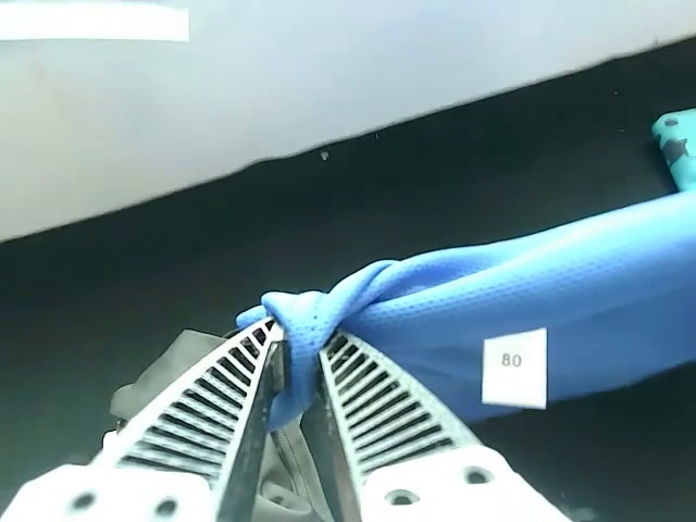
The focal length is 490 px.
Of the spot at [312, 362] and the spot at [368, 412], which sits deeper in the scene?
spot at [312, 362]
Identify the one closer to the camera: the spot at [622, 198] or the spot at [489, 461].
spot at [489, 461]
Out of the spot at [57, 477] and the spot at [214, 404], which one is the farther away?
spot at [214, 404]
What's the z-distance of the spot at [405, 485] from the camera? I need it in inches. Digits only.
3.0
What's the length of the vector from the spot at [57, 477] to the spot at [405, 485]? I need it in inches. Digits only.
2.1
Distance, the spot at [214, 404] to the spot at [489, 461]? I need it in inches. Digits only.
2.0
